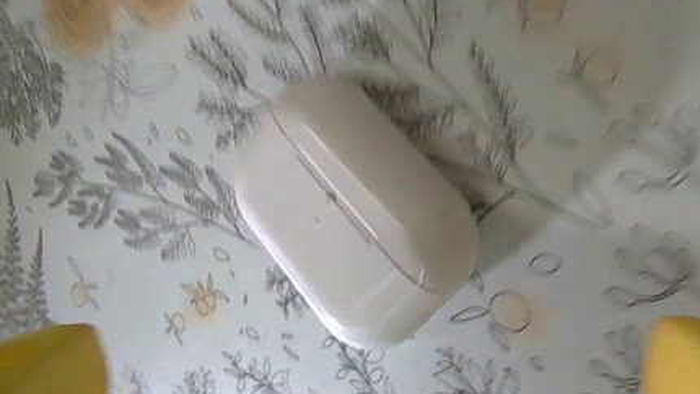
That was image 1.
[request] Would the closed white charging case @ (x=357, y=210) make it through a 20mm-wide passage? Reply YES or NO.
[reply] NO
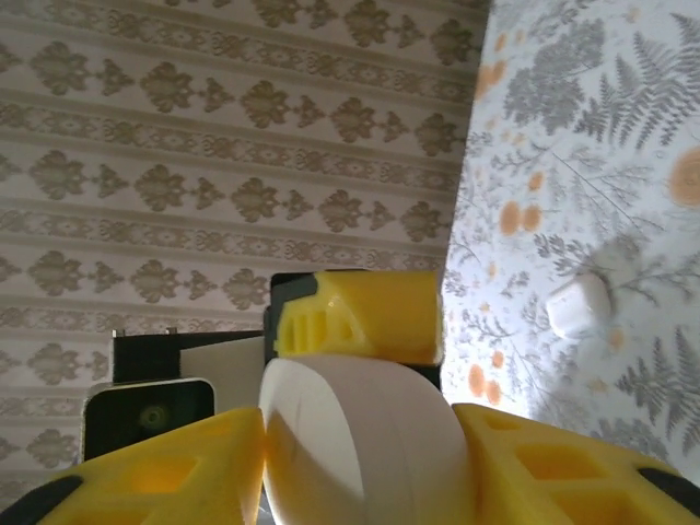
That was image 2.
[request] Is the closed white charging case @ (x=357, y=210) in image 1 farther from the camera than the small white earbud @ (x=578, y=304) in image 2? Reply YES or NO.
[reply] NO
